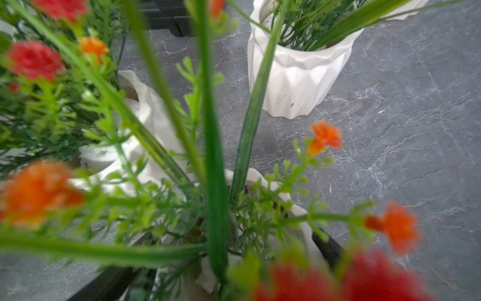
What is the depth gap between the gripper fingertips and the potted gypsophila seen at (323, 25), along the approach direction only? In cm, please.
About 7.1 cm.
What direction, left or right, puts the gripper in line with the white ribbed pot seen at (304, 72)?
Pretty sure it's right.
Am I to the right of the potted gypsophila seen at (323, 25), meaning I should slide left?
no
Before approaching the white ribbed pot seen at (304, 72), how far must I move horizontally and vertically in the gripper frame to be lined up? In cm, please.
You'd move 5.1 cm right and 7.7 cm up.
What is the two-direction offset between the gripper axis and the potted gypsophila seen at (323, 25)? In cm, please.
You'd move 5.6 cm right and 10.5 cm up.
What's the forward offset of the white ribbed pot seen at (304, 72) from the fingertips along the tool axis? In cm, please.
Around 7.7 cm forward.
